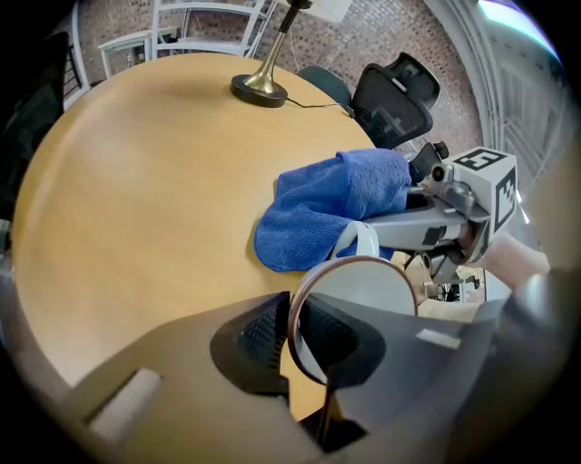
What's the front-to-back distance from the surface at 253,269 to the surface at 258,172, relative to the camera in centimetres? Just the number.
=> 3.7
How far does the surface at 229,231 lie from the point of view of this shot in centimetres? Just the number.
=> 13.3
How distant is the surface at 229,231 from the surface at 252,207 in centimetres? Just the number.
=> 3.8
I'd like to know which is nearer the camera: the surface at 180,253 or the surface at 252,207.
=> surface at 180,253
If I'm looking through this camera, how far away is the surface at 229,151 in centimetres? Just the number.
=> 15.9
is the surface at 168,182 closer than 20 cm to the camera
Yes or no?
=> yes
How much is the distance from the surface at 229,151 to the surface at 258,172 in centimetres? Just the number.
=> 5.0
